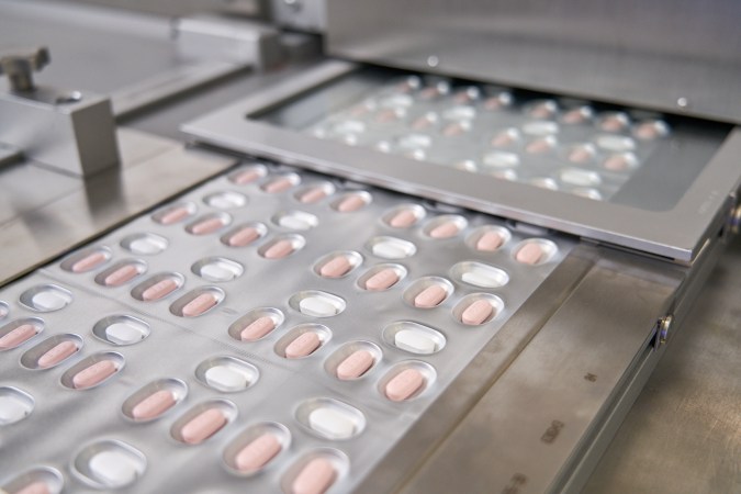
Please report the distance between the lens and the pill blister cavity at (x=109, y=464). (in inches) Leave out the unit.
15
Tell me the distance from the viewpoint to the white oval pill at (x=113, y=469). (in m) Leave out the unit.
0.37
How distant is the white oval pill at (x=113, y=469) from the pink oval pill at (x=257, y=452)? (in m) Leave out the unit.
0.04
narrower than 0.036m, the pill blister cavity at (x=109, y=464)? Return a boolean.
True
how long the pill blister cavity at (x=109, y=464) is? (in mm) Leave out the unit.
22
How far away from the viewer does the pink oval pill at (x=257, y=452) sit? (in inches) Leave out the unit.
15
